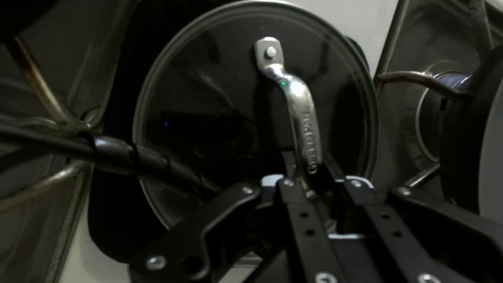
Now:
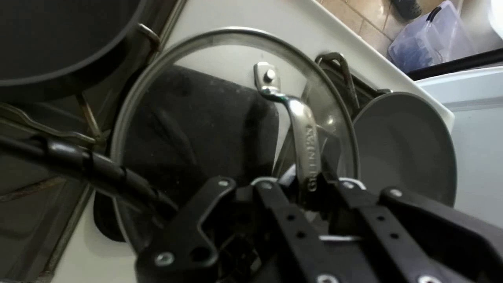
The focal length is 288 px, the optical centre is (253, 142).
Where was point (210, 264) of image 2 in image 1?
on the gripper
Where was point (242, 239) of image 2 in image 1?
on the gripper
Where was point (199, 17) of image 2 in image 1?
out of view
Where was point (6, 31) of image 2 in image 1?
out of view
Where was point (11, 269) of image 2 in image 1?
out of view
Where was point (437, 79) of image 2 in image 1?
out of view
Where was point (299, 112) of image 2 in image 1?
moved
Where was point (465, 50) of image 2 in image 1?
out of view
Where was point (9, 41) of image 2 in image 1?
out of view
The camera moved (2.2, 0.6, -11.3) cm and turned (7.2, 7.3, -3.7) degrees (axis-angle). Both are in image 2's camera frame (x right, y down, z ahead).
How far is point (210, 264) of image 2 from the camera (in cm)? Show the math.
In image 1: it moves with the camera, so can't triangulate
Depth by eye ≈ 8.6 cm
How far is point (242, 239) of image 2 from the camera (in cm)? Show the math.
In image 1: it moves with the camera, so can't triangulate
Depth by eye ≈ 12.3 cm
